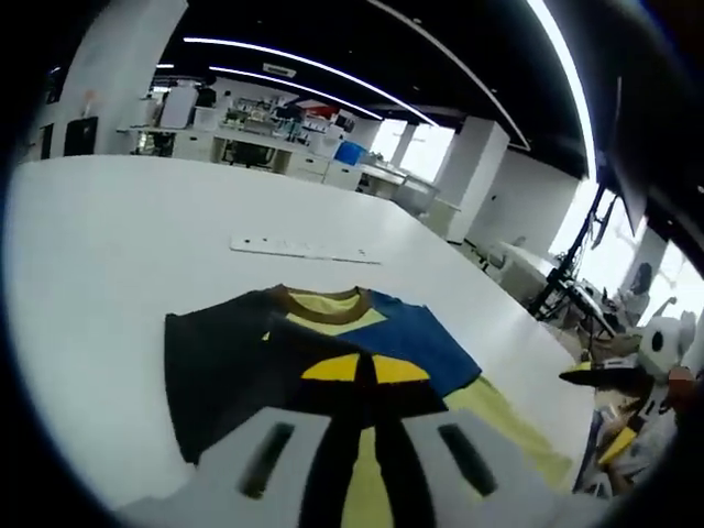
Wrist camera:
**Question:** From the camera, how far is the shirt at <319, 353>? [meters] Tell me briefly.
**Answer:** About 0.22 meters from the camera.

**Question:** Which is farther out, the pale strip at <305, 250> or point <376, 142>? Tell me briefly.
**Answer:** Point <376, 142>, I'd say.

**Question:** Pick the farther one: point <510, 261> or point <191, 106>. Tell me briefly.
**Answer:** Farther: point <510, 261>

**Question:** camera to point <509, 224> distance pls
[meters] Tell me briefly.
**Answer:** Looks like 4.18 meters.

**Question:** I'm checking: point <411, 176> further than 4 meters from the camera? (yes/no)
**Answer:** no

